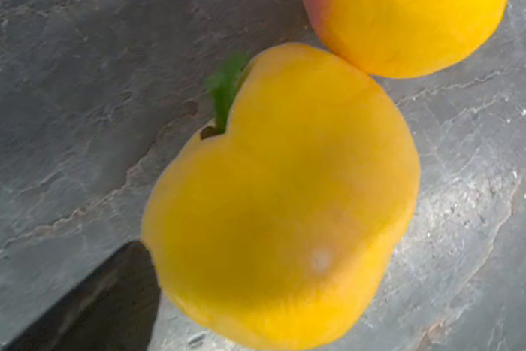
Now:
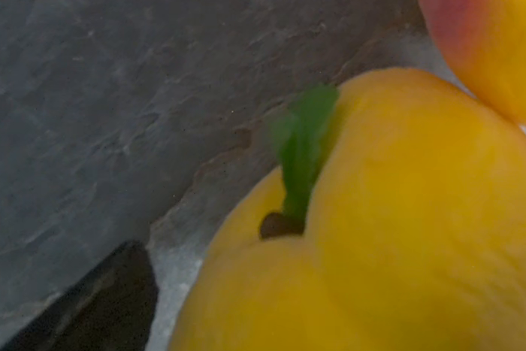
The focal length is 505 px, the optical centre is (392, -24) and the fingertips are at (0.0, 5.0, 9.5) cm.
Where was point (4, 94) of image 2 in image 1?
[27, 81]
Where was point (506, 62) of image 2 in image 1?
[341, 23]
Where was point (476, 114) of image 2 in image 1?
[330, 57]
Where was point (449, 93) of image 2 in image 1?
[317, 51]
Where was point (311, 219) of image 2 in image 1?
[229, 120]
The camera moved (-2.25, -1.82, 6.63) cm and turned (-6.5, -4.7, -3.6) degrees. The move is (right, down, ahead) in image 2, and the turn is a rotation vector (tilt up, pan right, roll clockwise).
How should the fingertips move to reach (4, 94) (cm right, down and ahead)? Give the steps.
In image 1: (27, 81)
Lens distortion: small
Corrected for the turn = (27, 81) rotated by (6.5, 4.7, 3.6) degrees = (87, -2)
Shift in y = -2 - 94 = -96 px
Pixels from centre = -2 - (-24) = 22 px
Depth = (focal length * move down - pixels from centre * move ahead) / shift = (505 * (-1.82) - 22 * 6.63) / (-96) = (-919.1 - 145.86) / (-96) = -1064.96 / (-96) = 11.1 cm
Right of the camera ~ -8.6 cm
Down from the camera ~ 2.4 cm
From the fingertips = (right, down, depth) - fingertips = (-8.6, 2.4, 11.1) - (0.0, 5.0, 9.5) = (-8.6, -2.6, 1.6) cm
Between the fingers? no
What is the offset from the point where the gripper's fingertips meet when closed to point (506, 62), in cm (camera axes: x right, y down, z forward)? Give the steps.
In image 1: (341, 23)
Lens distortion: small
Corrected for the turn = (341, 23) rotated by (6.5, 4.7, 3.6) degrees = (382, -36)
Shift in x = 382 - 506 = -124 px
Pixels from centre = 382 - 392 = -10 px
Depth = (focal length * move right - pixels from centre * move ahead) / shift = (505 * (-2.25) - (-10) * 6.63) / (-124) = (-1136.25 - (-66.3)) / (-124) = -1069.95 / (-124) = 8.6 cm
Right of the camera = (x - centre x) * depth / focal length = (506 - 392) * 8.6 / 505 = 1.9 cm
Down from the camera = (y - centre y) * depth / focal length = (62 - (-24)) * 8.6 / 505 = 1.5 cm
From the fingertips = (right, down, depth) - fingertips = (1.9, 1.5, 8.6) - (0.0, 5.0, 9.5) = (1.9, -3.5, -0.9) cm
Between the fingers? no
